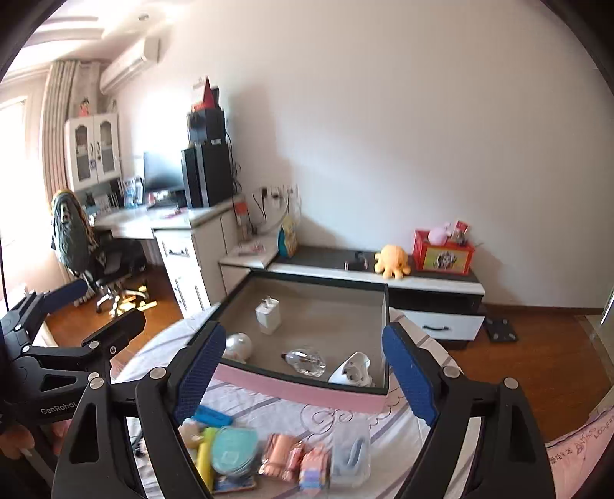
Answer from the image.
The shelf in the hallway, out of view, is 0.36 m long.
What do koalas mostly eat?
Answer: Koalas mostly eat eucalyptus leaves.
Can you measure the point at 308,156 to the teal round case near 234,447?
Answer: 1.38 metres.
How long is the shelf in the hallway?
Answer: The hallway shelf is 0.36 m long.
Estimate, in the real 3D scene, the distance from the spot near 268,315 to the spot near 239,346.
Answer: 0.08 metres.
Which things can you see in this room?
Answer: There is a desk with a monitor, an office chair, a white wall cabinet, a low black and white cabinet with toys on it, and a cloth-covered table with an open box and small items.
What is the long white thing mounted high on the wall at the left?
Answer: An air conditioner
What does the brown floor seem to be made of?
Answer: The floor seems to be made of wood.
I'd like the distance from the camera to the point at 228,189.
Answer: 1.37 metres.
